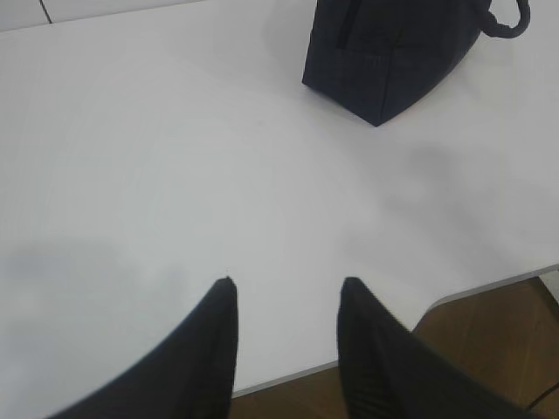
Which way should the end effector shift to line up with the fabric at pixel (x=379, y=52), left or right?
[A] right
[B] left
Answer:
[A] right
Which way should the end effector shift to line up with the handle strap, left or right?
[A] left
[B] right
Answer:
[B] right
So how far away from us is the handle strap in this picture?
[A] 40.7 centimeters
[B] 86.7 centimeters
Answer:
[A] 40.7 centimeters
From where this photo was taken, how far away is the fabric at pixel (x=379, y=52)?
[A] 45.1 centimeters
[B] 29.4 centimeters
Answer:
[A] 45.1 centimeters
